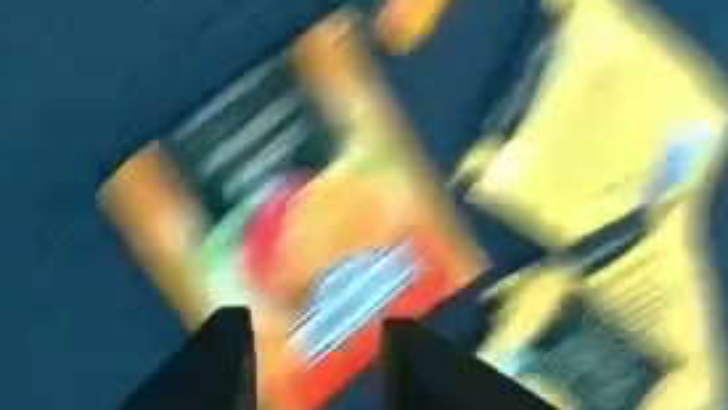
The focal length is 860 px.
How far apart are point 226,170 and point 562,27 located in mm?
101

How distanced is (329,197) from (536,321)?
69 mm

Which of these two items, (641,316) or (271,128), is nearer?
(271,128)

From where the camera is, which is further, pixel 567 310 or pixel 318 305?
pixel 567 310

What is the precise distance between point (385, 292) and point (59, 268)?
0.08 metres

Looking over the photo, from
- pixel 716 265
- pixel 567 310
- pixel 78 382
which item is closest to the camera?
pixel 78 382

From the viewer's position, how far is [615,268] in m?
0.24

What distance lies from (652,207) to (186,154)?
135mm

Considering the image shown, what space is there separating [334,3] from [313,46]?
0.44 inches

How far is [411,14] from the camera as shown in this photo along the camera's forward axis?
8.22 inches

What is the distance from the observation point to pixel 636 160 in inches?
9.69

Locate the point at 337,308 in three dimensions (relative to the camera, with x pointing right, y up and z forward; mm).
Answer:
(-7, -24, 205)

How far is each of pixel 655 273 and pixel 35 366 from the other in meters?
0.17

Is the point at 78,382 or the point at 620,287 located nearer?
the point at 78,382

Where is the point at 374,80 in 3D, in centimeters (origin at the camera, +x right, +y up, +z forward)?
(0.2, 3.0, 20.6)

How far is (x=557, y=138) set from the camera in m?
0.23

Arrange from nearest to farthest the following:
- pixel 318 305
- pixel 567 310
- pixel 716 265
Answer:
pixel 318 305, pixel 567 310, pixel 716 265

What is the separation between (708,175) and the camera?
0.857ft

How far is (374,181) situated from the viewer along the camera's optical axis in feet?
0.68

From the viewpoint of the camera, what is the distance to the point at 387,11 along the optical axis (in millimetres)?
205

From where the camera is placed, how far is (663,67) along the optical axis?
0.25 metres

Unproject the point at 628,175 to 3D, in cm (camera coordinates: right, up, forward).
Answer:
(7.1, 0.8, 24.5)

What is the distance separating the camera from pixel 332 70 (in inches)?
7.86
